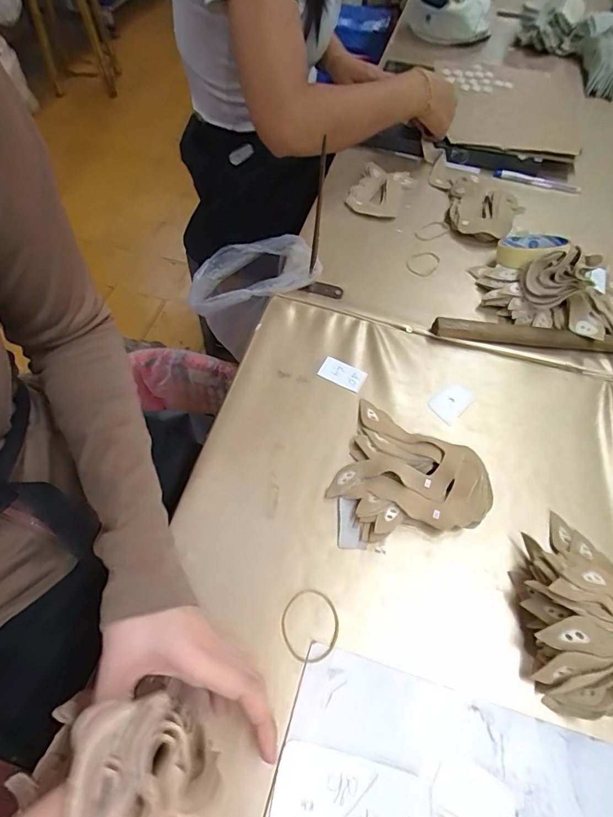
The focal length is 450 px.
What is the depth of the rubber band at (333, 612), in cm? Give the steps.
Edge pixels: (309, 588), (309, 665)
True size ≈ 6.2 cm
Apparent size = 665 - 588 = 77 px
Distance = focal length · true size / apparent size = 450 · 6.2 / 77 = 36.2 cm
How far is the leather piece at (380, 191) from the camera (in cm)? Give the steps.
Edge pixels: (400, 172), (371, 218)
True size ≈ 8.5 cm
Apparent size = √((400 - 371)² + (218 - 172)²) = 54 px
Distance = focal length · true size / apparent size = 450 · 8.5 / 54 = 70.8 cm
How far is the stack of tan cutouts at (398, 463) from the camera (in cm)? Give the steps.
Edge pixels: (350, 443), (491, 508)
True size ≈ 14.6 cm
Apparent size = √((491 - 350)² + (508 - 443)²) = 155 px
Distance = focal length · true size / apparent size = 450 · 14.6 / 155 = 42.4 cm
